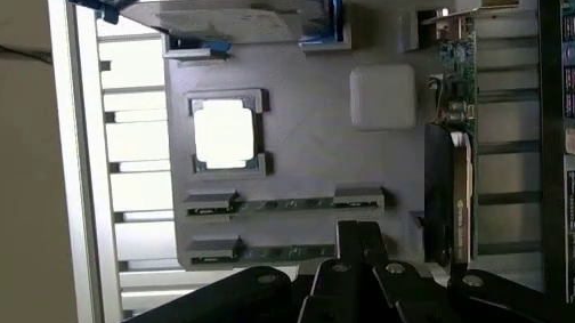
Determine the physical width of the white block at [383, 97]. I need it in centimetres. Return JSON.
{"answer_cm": 2.8}
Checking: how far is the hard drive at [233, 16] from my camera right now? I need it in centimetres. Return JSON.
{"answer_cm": 23.0}
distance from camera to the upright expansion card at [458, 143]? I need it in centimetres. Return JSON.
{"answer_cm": 26.1}
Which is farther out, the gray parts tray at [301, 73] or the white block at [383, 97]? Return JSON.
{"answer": "gray parts tray"}
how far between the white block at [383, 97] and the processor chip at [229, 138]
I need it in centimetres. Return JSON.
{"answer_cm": 16.3}
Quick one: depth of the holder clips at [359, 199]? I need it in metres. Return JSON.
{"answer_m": 0.319}
